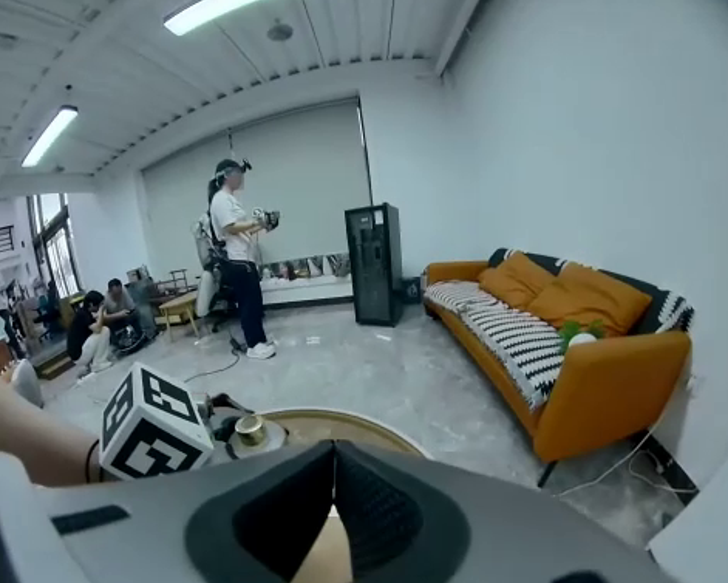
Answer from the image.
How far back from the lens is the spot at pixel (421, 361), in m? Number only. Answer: 1.569
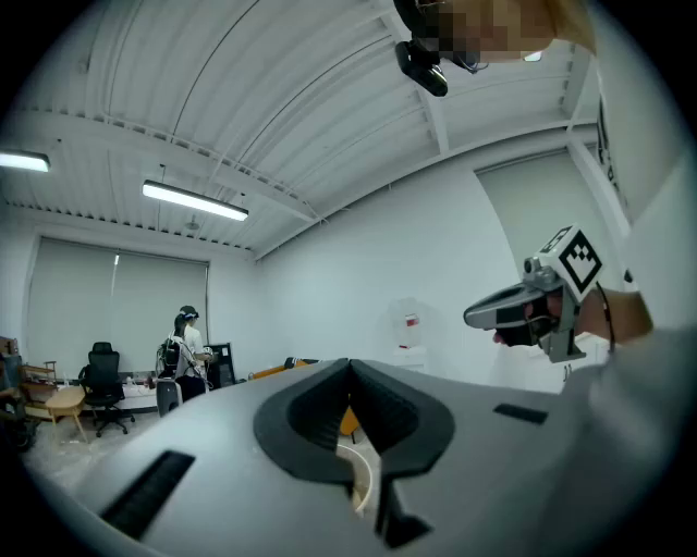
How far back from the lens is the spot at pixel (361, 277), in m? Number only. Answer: 2.117
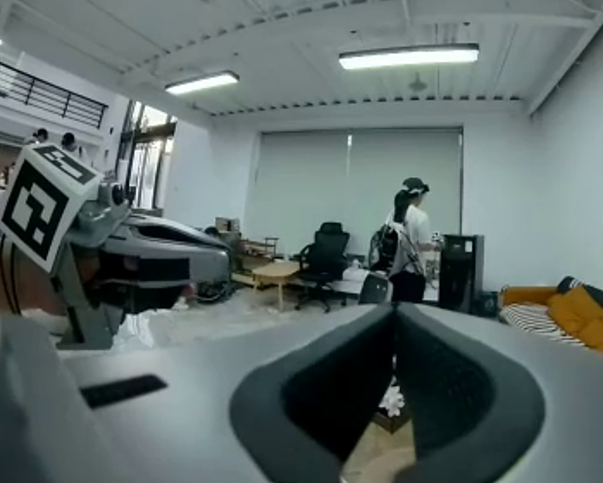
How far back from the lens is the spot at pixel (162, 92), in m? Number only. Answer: 4.106
